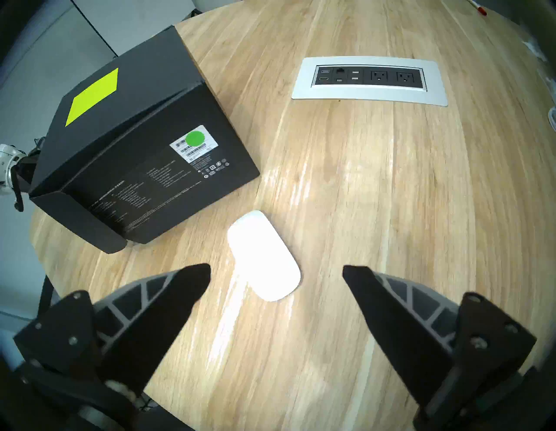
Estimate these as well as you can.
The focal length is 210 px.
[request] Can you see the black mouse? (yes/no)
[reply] no
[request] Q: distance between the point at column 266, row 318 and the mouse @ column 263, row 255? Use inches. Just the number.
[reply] 2.8
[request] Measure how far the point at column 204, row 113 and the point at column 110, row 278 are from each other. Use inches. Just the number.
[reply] 12.1
